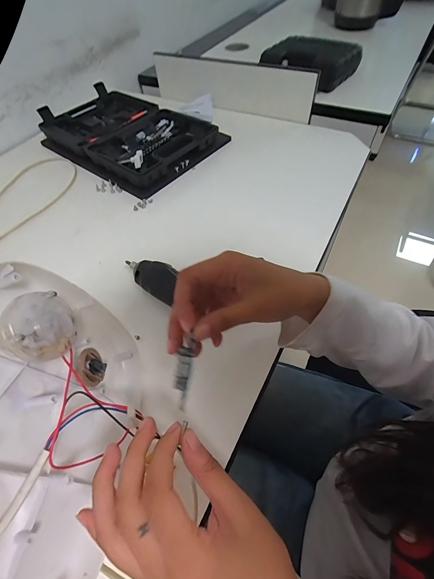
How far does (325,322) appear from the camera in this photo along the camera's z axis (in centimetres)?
26.1

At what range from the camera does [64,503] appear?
222 millimetres

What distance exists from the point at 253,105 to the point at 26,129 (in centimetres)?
50.6

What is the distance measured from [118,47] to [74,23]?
0.133 meters

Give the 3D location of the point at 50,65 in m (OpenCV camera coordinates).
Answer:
(-0.366, -0.492, 0.621)

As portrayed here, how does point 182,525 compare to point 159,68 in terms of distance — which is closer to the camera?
point 182,525

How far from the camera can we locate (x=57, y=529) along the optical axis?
0.214 m

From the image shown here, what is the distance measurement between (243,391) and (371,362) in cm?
13.3

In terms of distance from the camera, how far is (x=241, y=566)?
0.153m

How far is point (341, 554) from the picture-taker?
0.290 m

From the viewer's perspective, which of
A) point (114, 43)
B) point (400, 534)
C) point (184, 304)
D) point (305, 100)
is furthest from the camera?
point (114, 43)

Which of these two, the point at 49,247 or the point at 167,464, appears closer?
the point at 167,464

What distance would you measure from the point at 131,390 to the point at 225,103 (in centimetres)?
70.7

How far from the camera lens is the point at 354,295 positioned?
0.254 m

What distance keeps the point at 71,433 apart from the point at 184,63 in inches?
30.74

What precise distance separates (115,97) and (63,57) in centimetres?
13.0

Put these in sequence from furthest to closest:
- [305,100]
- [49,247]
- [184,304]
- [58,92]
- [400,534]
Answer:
[58,92] > [305,100] > [49,247] > [400,534] > [184,304]

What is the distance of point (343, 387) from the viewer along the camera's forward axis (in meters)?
0.479

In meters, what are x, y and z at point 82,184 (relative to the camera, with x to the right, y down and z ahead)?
(-0.249, -0.195, 0.525)

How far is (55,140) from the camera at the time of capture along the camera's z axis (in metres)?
0.583

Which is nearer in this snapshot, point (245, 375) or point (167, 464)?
point (167, 464)

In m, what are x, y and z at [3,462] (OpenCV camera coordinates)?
(-0.145, 0.118, 0.192)

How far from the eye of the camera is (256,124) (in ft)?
1.996
